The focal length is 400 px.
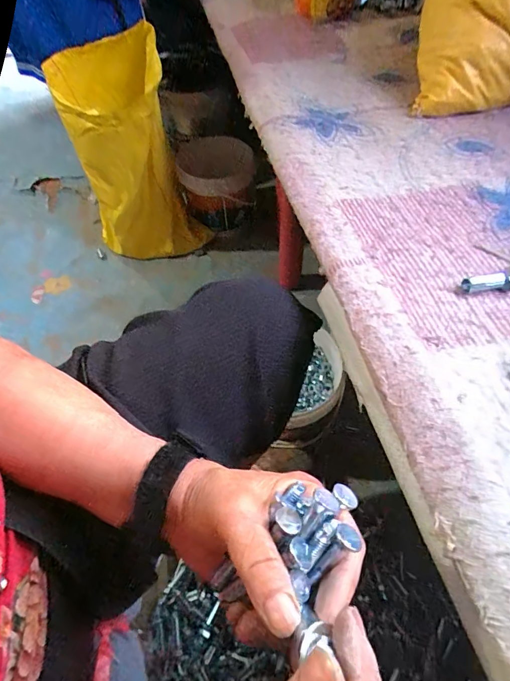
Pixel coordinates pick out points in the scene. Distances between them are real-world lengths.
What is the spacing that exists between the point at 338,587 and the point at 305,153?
442 millimetres

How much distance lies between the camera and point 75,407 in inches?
10.98

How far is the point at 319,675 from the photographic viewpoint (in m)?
0.138

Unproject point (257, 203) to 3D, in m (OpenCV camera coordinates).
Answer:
(0.006, -0.363, 1.040)

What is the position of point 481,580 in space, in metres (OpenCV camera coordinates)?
(0.123, 0.130, 0.218)

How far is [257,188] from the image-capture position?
3.390 feet

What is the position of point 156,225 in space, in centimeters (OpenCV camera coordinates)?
(-25.9, -30.3, 103.2)

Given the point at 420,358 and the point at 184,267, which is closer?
the point at 420,358

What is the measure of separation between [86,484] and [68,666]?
0.637ft

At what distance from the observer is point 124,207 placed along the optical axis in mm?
970

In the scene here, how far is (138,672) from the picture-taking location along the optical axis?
0.363 meters

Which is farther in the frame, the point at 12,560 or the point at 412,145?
the point at 412,145

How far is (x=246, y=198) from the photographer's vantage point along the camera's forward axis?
1042 millimetres

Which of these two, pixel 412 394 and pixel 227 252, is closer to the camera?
pixel 412 394

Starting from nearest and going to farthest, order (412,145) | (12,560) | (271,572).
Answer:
(271,572) < (12,560) < (412,145)

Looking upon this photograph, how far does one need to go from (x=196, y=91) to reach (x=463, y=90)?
2.358ft

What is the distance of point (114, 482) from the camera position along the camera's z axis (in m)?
0.251

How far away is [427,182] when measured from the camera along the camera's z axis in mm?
435

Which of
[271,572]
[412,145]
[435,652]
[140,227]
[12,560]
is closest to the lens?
[271,572]

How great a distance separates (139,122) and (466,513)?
34.43 inches

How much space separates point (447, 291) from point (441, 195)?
0.145 m

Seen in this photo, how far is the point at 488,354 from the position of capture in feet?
0.997

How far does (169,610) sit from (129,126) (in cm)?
87.6
